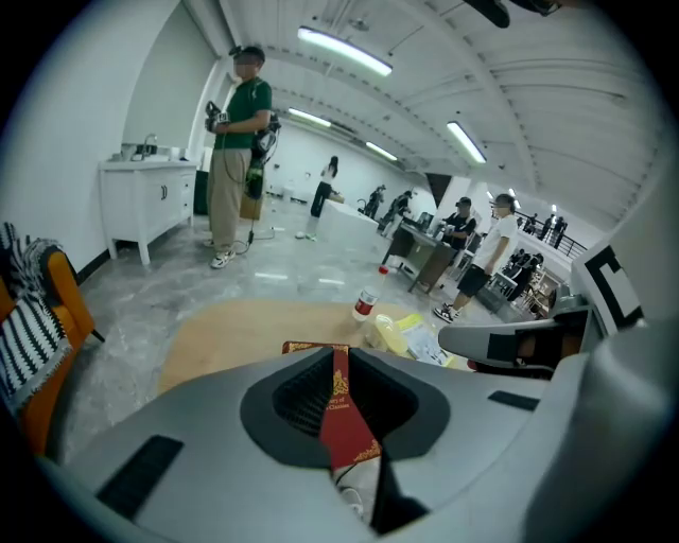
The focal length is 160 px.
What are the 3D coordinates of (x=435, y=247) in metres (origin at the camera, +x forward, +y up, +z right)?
(1.756, 0.260, 1.124)

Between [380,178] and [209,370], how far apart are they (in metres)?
5.984

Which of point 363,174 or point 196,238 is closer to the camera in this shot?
point 196,238

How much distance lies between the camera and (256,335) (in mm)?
389

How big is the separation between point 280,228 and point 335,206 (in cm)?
104.5

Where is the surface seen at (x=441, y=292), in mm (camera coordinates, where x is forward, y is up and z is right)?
(2565, -409, 1777)

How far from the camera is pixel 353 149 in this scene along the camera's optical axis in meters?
4.360

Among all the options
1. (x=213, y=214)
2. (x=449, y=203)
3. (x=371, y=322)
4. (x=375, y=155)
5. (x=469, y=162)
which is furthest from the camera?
(x=375, y=155)

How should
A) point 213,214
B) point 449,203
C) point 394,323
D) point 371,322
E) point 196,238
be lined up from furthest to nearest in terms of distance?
point 449,203 > point 196,238 > point 213,214 > point 371,322 > point 394,323

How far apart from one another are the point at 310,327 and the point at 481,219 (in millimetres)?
5436

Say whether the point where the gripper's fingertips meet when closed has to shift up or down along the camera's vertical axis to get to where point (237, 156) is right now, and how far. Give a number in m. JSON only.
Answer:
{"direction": "up", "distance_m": 0.859}

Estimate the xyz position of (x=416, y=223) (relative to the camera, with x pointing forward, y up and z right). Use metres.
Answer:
(4.447, 1.380, 2.231)

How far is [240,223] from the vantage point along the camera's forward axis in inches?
82.25

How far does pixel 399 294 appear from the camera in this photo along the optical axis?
1.941 metres

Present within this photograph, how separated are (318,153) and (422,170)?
3.333 meters

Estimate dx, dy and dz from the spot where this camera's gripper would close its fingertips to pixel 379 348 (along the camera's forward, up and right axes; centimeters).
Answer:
(33.8, -18.6, 10.5)

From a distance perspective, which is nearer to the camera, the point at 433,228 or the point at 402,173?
the point at 433,228

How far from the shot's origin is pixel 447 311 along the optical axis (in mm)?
1859

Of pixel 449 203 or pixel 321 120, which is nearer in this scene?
pixel 321 120

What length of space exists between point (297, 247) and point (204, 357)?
6.077 feet

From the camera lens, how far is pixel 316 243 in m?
2.396

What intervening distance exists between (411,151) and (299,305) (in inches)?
208.64

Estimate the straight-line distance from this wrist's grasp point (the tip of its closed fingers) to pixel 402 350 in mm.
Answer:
379

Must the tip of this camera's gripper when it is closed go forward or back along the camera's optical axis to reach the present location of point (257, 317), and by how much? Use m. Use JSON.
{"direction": "forward", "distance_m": 0.329}

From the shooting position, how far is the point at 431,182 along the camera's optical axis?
14.810ft

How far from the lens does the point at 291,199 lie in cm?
478.7

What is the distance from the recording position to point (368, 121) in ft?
10.162
